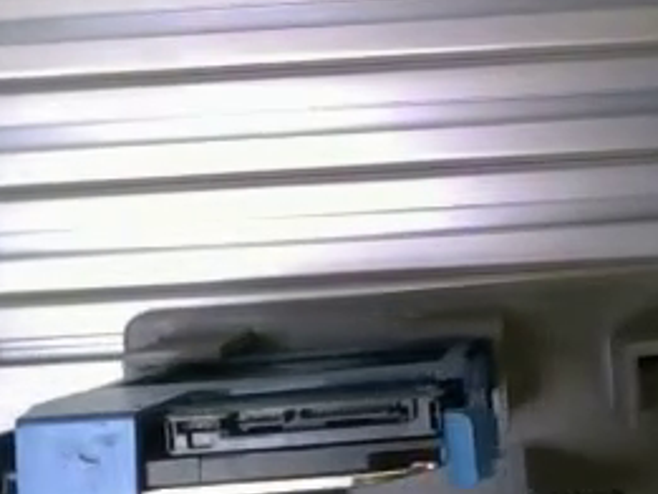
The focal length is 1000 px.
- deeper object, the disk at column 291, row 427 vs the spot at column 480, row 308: spot at column 480, row 308
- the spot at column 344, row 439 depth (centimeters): 21.9
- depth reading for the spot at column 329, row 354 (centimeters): 34.6
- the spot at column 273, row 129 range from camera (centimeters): 37.5
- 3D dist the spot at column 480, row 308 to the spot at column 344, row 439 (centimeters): 15.6
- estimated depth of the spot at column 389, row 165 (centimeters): 36.8
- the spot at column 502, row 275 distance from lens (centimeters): 36.4
